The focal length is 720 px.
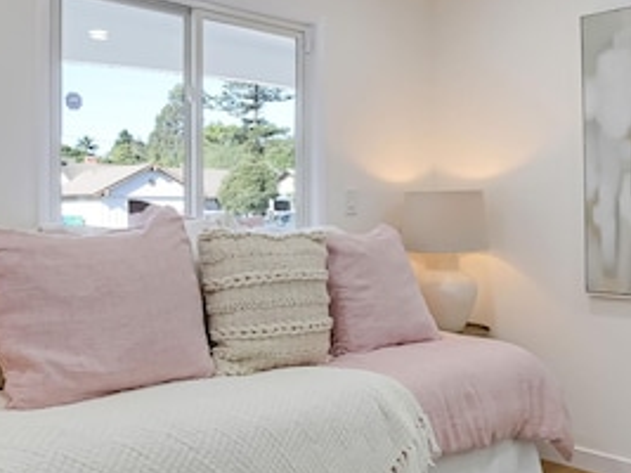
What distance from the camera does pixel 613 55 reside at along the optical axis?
2961mm

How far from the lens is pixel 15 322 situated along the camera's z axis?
1.92 m

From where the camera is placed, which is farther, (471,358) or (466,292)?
(466,292)

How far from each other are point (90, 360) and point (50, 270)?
27 centimetres

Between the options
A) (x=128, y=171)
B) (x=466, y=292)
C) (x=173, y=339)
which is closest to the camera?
(x=173, y=339)

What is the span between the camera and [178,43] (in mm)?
2868

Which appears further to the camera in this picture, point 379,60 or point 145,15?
point 379,60

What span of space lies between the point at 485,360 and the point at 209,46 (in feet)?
5.47

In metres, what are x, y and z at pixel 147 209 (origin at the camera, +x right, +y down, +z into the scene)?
(-0.58, -0.10, 2.50)

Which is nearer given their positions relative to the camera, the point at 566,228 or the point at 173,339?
the point at 173,339

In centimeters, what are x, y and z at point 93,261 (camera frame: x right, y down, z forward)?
(-63, 7, 206)

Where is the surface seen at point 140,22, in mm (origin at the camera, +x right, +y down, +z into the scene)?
(-671, -828, 2766)

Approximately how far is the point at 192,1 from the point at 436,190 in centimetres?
148

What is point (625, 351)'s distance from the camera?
9.90 feet

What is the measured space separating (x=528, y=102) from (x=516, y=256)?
729 mm

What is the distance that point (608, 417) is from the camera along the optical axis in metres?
3.09

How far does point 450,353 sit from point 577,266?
100 centimetres

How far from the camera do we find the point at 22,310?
193cm

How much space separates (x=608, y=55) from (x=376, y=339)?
159 cm

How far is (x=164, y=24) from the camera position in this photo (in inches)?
111

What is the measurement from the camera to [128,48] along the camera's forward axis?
8.96ft

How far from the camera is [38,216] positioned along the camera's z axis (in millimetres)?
2426

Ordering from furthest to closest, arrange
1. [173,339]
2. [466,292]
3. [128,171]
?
[466,292] → [128,171] → [173,339]
